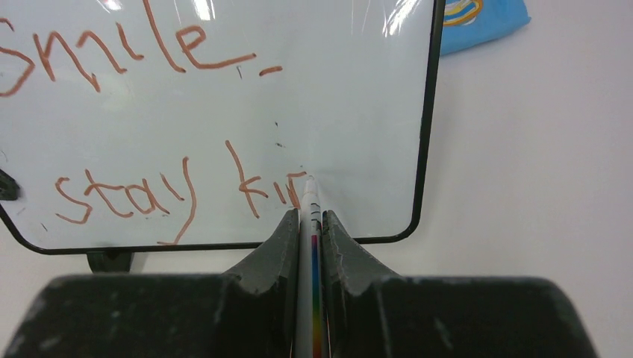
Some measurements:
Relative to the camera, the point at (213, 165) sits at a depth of 0.205 metres.
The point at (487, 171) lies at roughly 0.292 metres from the camera.
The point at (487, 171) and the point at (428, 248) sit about 0.095 metres from each other.
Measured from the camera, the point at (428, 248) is 0.264 metres away.
